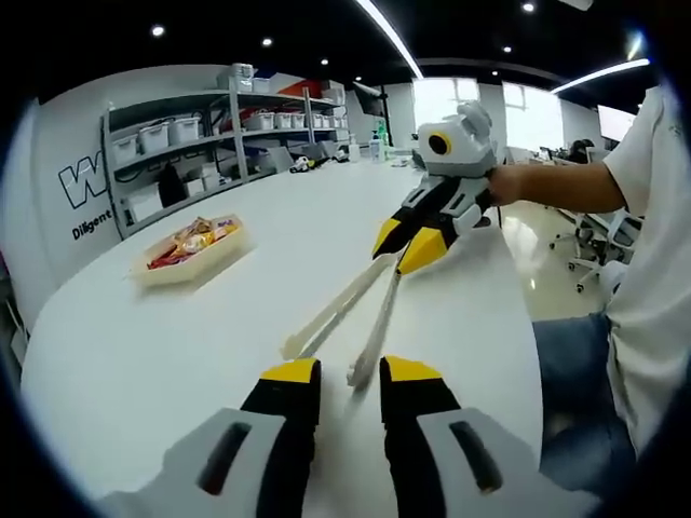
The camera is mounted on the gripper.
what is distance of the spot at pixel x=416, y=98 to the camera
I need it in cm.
434.9
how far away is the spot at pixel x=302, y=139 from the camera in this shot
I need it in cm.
354.2
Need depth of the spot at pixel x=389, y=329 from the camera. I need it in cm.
15.7
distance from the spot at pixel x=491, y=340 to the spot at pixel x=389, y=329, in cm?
7.7
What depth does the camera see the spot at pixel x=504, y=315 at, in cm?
14.7
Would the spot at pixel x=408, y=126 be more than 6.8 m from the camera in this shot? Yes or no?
No
